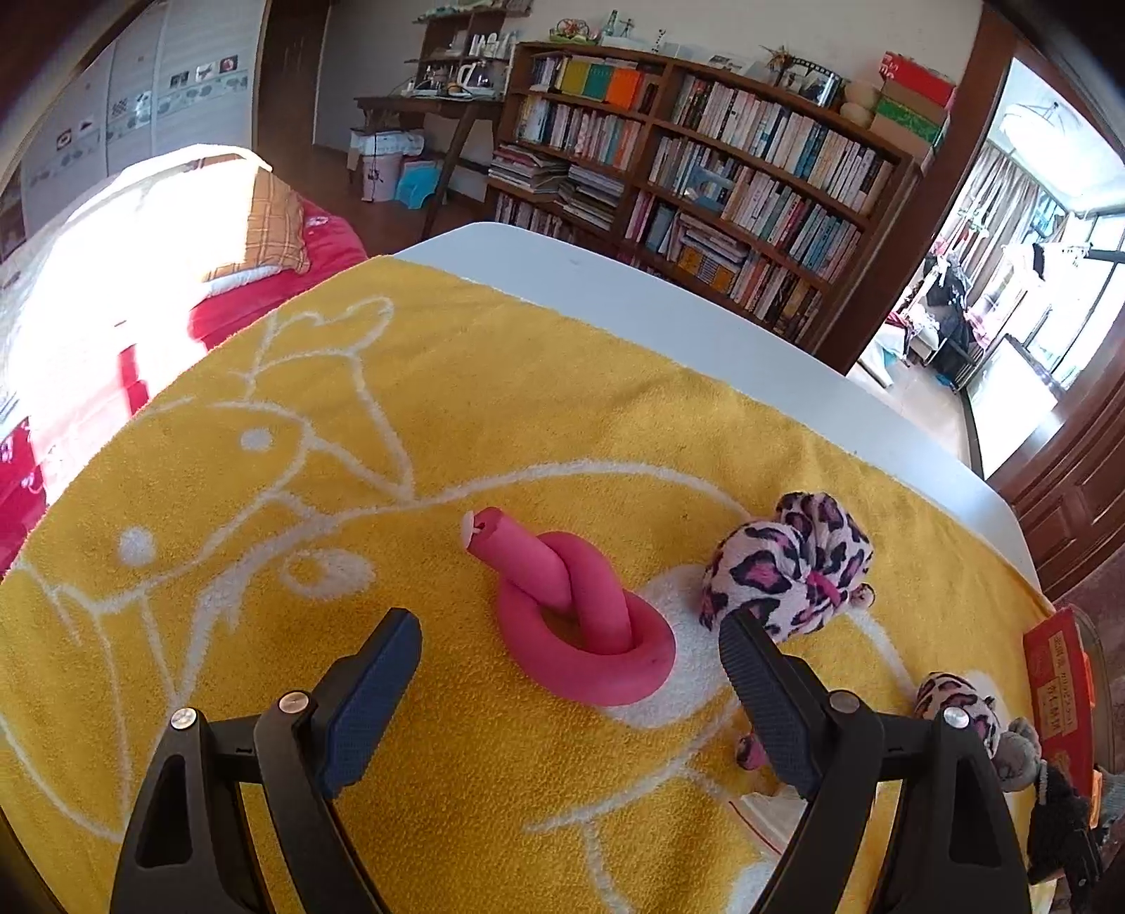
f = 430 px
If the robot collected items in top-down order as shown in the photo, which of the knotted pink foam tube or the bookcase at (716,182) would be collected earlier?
the bookcase
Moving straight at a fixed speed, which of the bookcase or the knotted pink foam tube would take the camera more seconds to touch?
the bookcase
